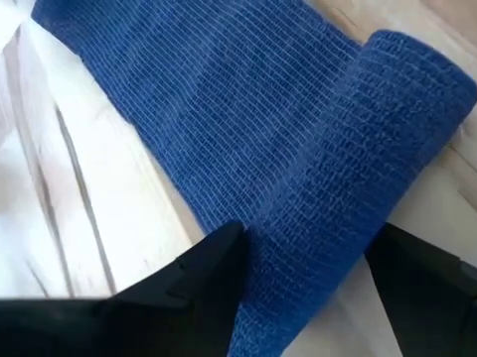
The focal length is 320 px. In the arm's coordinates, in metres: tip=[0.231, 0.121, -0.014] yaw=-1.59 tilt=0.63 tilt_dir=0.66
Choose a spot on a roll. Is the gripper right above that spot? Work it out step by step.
Roll: pixel (363, 188)
Where the gripper would land: (311, 230)
Error right in the picture ≈ 0.022 m
Error up in the picture ≈ 0.012 m
Picture right, in the arm's axes = (cos(yaw), sin(yaw)) = (cos(-1.59), sin(-1.59)) = (-0.019, -1.000)
Picture up, in the arm's axes = (-sin(yaw), cos(yaw)) = (1.000, -0.019)
Move = error right × picture right + error up × picture up = 0.022 × (-0.019, -1.000) + 0.012 × (1.000, -0.019) = (0.012, -0.022) m
Target = tip + move = (0.231, 0.121) + (0.012, -0.022) = (0.243, 0.099) m
Distance to move = √(0.012² + (-0.022)²) = 0.025 m
Lined up (within 0.02 m)? 0.025 ≥ 0.02, so no
